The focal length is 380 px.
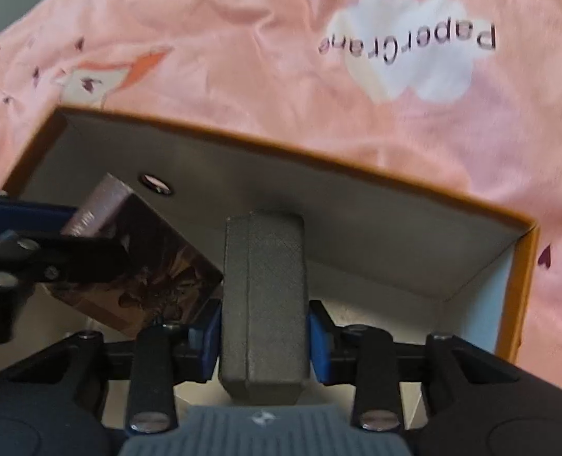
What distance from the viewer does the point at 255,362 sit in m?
0.124

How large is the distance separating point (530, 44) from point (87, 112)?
29.5cm

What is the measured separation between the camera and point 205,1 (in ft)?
1.123

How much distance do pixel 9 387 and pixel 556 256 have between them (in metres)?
0.277

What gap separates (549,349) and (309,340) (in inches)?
6.49

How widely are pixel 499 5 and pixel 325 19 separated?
0.166 meters

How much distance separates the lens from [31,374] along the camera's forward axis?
2.57 inches

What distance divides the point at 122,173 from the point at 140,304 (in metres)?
0.079

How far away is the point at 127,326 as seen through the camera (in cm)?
17.7

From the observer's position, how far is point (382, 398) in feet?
0.214

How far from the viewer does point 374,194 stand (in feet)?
0.440

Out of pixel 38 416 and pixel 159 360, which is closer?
pixel 38 416

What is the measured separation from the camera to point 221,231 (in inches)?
9.34

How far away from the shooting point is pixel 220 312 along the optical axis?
0.130 meters

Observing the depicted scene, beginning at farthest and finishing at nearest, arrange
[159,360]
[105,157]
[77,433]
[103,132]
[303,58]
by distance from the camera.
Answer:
[303,58] > [105,157] > [103,132] > [159,360] > [77,433]

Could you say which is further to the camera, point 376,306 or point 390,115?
point 390,115

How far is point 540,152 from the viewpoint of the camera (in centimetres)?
20.7

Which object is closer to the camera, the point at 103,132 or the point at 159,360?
the point at 159,360

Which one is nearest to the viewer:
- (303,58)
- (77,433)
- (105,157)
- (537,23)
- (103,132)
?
(77,433)

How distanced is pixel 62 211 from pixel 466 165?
0.814 ft

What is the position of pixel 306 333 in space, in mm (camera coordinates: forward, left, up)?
(130, -9, -36)

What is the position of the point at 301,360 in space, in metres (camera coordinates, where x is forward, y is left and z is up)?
(0.125, -0.007, -0.044)

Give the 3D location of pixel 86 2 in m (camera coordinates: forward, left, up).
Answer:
(0.376, 0.236, 0.276)
